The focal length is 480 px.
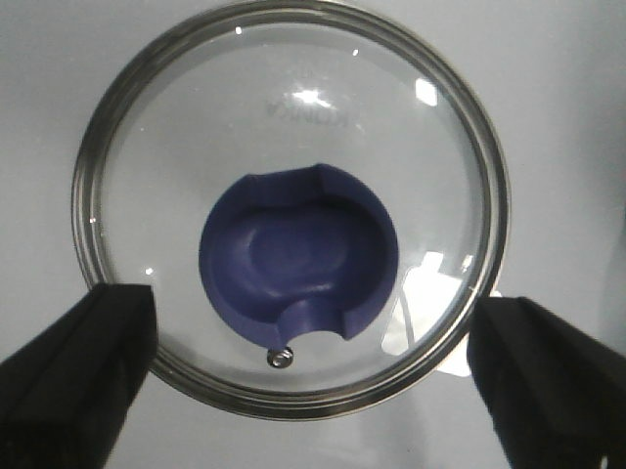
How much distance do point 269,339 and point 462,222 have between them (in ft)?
0.335

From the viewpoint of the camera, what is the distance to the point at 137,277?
0.205m

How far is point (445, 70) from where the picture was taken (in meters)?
0.194

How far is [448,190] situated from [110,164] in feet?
0.462

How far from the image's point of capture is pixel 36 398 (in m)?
0.069

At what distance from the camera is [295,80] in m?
0.194

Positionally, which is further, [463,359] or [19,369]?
[463,359]

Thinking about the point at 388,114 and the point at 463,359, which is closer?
the point at 388,114

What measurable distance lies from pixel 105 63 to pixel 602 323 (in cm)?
23.9

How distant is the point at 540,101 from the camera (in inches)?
7.84

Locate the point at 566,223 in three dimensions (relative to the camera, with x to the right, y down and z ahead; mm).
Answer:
(109, 4, 208)

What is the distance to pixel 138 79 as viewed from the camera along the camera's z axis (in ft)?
0.621

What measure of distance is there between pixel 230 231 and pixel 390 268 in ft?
0.167

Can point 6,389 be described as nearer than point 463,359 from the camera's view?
Yes

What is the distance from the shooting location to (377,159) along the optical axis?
7.90 inches

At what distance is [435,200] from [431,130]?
30mm

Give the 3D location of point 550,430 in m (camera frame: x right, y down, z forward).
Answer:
(0.034, 0.032, 0.070)

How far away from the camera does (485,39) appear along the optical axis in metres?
0.194

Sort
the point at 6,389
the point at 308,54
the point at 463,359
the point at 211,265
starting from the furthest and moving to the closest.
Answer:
the point at 463,359, the point at 308,54, the point at 211,265, the point at 6,389

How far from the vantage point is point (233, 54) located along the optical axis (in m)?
0.192

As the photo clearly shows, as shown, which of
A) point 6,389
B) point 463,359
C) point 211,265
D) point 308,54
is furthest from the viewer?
point 463,359

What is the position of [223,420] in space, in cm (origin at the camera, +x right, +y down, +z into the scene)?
(-4.1, 9.4, 21.9)

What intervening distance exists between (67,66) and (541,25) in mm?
189
